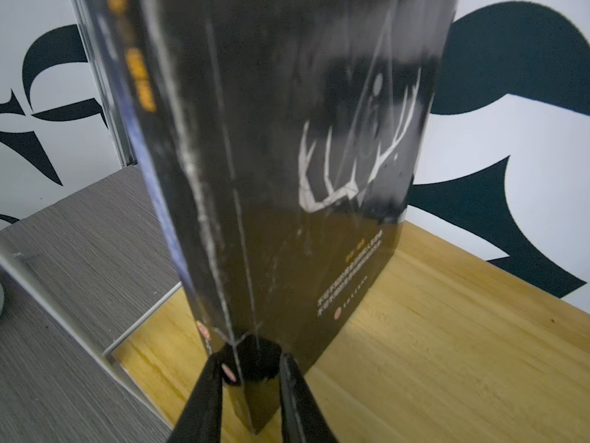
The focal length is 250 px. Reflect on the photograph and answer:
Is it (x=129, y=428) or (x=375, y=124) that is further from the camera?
(x=129, y=428)

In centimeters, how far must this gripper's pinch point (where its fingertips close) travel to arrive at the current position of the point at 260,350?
1.9

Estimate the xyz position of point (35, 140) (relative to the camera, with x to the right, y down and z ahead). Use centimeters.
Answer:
(-46.2, -13.7, 37.5)

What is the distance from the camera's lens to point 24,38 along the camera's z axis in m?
0.32

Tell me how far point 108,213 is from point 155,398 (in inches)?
16.40

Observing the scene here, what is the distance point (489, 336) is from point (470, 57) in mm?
201

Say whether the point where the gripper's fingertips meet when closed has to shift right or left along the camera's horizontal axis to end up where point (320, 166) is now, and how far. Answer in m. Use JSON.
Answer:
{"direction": "right", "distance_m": 0.023}

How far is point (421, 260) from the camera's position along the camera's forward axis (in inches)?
7.55

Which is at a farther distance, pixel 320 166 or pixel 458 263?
pixel 458 263

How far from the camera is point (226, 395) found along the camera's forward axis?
0.346ft

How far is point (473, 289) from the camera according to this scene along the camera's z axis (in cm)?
18.4

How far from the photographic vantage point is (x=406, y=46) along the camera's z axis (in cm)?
10.1

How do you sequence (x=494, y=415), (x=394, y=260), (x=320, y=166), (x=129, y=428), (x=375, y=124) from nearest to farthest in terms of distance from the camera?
(x=320, y=166)
(x=375, y=124)
(x=494, y=415)
(x=394, y=260)
(x=129, y=428)

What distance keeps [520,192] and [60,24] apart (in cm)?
64.8

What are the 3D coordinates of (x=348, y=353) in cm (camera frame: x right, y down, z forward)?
(2.6, 6.4, 13.3)

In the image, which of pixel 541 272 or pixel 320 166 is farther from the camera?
pixel 541 272

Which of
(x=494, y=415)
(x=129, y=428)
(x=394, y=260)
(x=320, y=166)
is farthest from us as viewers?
(x=129, y=428)

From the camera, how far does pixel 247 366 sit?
7.6 centimetres

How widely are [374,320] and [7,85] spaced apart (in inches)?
22.50

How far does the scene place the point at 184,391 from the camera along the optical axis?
10.3 cm

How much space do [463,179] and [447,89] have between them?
0.273ft

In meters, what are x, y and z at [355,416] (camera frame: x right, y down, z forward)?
(0.026, 0.081, 0.115)

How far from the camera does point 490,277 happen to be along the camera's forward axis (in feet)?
0.64

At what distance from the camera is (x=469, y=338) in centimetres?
15.8

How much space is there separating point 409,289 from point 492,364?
49 mm

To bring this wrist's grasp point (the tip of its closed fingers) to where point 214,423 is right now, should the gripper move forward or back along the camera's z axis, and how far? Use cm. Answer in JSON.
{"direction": "back", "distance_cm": 3.5}

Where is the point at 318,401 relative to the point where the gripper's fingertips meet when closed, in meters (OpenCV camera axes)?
(0.026, 0.025, 0.023)
